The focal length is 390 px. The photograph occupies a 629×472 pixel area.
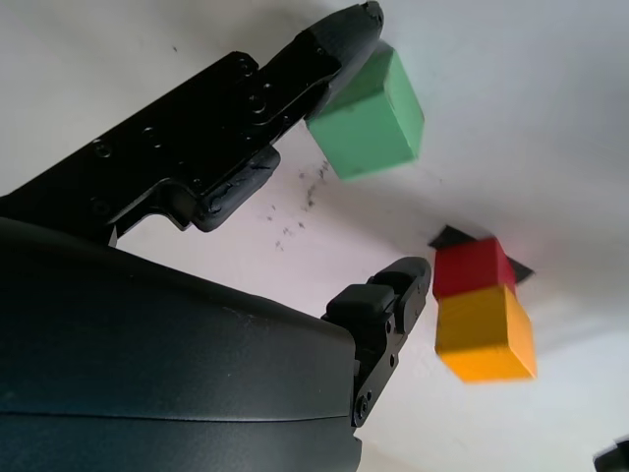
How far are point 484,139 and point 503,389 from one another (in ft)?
1.084

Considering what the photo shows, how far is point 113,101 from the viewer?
1.002 ft

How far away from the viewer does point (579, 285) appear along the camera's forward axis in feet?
1.013

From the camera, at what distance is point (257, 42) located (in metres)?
0.243

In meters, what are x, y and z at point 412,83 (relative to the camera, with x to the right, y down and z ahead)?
(0.055, -0.094, 0.235)

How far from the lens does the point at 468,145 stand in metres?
0.253

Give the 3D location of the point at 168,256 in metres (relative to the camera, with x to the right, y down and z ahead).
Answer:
(-0.175, 0.022, 0.438)

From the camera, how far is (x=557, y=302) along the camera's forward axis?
328 millimetres

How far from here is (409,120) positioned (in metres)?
0.218

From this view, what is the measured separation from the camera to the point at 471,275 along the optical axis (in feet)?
0.923

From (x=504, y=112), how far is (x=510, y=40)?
0.136ft

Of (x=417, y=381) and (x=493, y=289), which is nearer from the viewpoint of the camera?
(x=493, y=289)

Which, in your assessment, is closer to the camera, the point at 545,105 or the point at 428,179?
the point at 545,105

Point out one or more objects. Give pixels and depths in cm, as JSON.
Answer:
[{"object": "green block", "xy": [369, 110], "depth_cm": 20.1}]

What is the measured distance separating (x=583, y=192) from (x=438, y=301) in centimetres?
12.0

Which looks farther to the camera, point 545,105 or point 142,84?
point 142,84

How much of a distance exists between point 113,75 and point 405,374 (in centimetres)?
43.7

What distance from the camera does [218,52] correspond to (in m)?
0.255
